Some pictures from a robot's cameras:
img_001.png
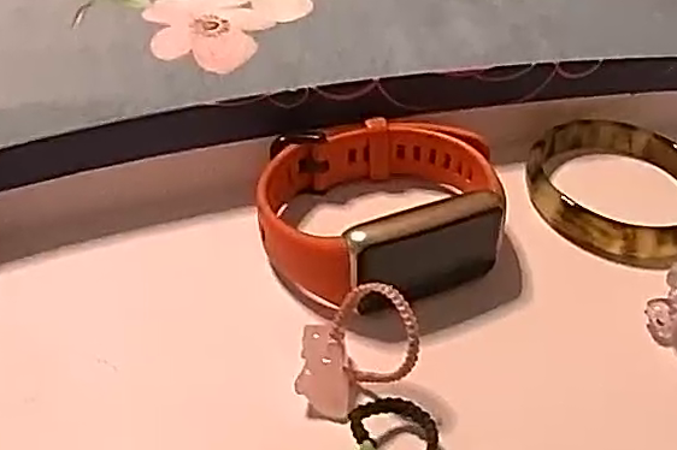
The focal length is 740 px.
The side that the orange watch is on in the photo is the right.
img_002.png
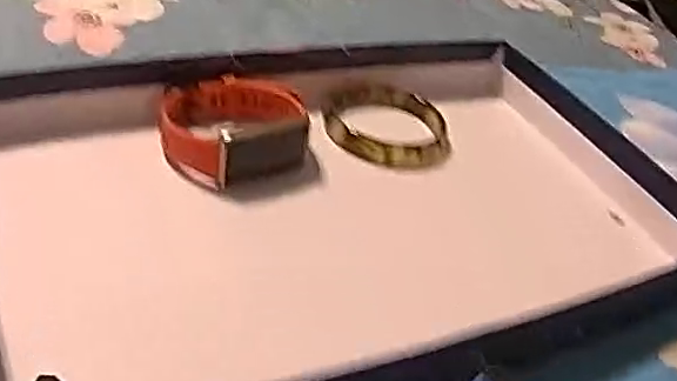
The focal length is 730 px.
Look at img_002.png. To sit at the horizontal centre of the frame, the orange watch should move right.
